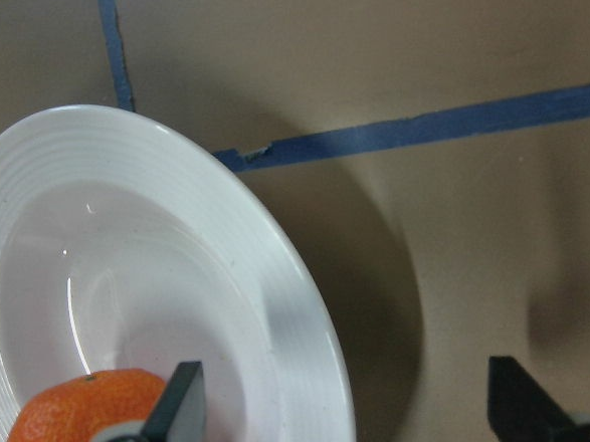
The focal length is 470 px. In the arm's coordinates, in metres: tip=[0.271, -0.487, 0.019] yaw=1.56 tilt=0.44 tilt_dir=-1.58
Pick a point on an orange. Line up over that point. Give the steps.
Orange: at (75, 409)
Spot straight below the gripper: (343, 369)
Offset right in the image ≈ -0.103 m
Offset up in the image ≈ -0.024 m
Image right, in the arm's axes = (cos(yaw), sin(yaw)) = (cos(1.56), sin(1.56)) = (0.011, 1.000)
Image up, in the arm's axes = (-sin(yaw), cos(yaw)) = (-1.000, 0.011)
Move = offset right × image right + offset up × image up = -0.103 × (0.011, 1.000) + (-0.024) × (-1.000, 0.011) = (0.023, -0.103) m
Goal = tip + move = (0.271, -0.487) + (0.023, -0.103) = (0.294, -0.590) m
Length of the move = √(0.023² + (-0.103)²) = 0.106 m
Lined up already (within 0.02 m)? 0.106 ≥ 0.02, so no
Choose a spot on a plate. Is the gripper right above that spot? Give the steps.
Plate: at (133, 255)
Spot straight below the gripper: (343, 369)
Offset right in the image ≈ -0.104 m
Offset up in the image ≈ 0.030 m
Image right, in the arm's axes = (cos(yaw), sin(yaw)) = (cos(1.56), sin(1.56)) = (0.011, 1.000)
Image up, in the arm's axes = (-sin(yaw), cos(yaw)) = (-1.000, 0.011)
Move = offset right × image right + offset up × image up = -0.104 × (0.011, 1.000) + 0.030 × (-1.000, 0.011) = (-0.031, -0.104) m
Goal = tip + move = (0.271, -0.487) + (-0.031, -0.104) = (0.240, -0.591) m
Length of the move = √((-0.031)² + (-0.104)²) = 0.109 m
Lined up (within 0.02 m)? 0.109 ≥ 0.02, so no
